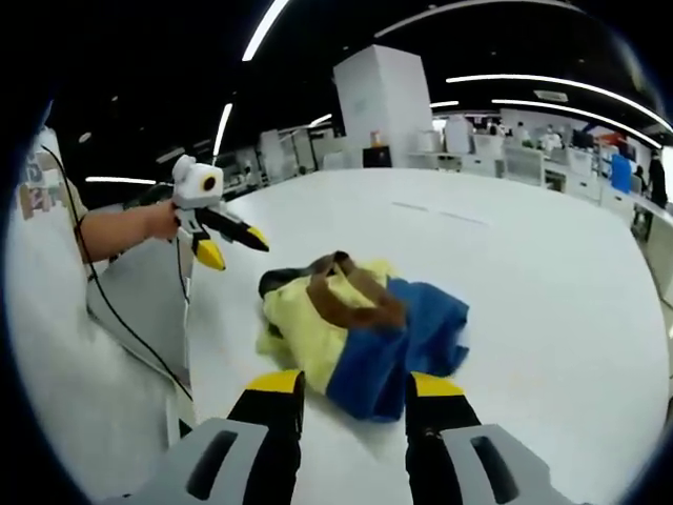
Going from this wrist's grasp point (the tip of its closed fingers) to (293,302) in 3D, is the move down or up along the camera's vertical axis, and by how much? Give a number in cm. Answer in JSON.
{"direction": "up", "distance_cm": 2.5}

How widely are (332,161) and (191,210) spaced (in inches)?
91.65

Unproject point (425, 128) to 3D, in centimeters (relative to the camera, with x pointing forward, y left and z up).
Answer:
(285.0, -123.4, 217.8)

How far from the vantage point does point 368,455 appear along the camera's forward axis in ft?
0.39

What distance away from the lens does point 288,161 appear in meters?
5.24

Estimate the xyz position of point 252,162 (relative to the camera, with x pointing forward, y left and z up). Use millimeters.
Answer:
(4994, 2435, 2749)

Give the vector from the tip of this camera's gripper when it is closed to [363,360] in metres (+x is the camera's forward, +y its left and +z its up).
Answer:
(0.020, -0.001, -0.010)

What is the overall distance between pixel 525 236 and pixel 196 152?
6704mm

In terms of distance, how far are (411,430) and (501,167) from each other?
2.39m

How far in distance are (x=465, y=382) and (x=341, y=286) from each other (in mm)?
142

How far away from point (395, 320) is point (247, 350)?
7.06 inches

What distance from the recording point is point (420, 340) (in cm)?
16.7

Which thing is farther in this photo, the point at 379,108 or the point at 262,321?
the point at 379,108

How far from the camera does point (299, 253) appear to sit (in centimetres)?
43.5

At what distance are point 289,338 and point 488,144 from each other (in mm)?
2491

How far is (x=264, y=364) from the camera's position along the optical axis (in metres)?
0.21

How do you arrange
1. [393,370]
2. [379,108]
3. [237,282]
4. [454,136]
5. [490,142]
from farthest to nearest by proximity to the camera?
[379,108], [454,136], [490,142], [237,282], [393,370]

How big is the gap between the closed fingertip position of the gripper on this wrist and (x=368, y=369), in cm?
2.2

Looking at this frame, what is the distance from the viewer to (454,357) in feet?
0.56

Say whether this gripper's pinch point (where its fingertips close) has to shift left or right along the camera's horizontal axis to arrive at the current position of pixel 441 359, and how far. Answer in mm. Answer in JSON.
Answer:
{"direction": "right", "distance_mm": 70}

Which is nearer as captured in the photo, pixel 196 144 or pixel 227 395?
pixel 227 395

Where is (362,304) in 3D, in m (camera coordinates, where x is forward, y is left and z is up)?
(0.180, -0.013, -0.030)

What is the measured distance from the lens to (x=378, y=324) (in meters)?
0.16

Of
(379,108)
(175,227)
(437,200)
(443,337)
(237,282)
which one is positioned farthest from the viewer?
(379,108)

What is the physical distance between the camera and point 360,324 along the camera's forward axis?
167mm

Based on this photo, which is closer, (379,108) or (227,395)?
(227,395)

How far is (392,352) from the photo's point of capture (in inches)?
5.78
